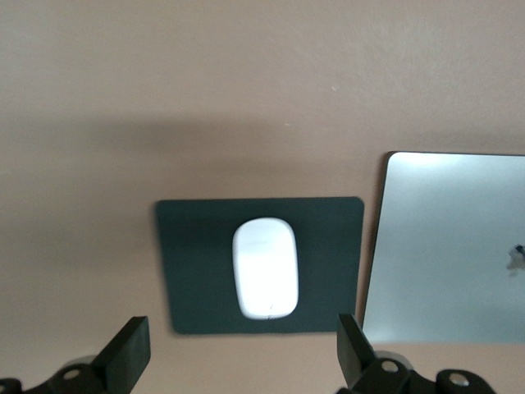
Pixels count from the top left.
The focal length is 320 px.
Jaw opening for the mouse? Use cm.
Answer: roughly 6.3 cm
